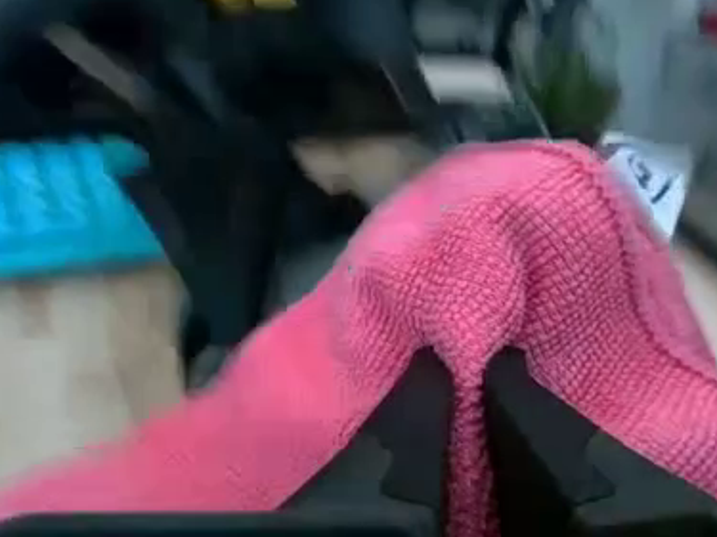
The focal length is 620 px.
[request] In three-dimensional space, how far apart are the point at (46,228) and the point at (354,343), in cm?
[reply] Around 34.6 cm.
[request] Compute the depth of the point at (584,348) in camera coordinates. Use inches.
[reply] Around 3.9 in.
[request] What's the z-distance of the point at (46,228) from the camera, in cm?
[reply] Around 38.7 cm.
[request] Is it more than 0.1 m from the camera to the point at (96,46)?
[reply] Yep.
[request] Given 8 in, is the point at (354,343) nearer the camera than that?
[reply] Yep.
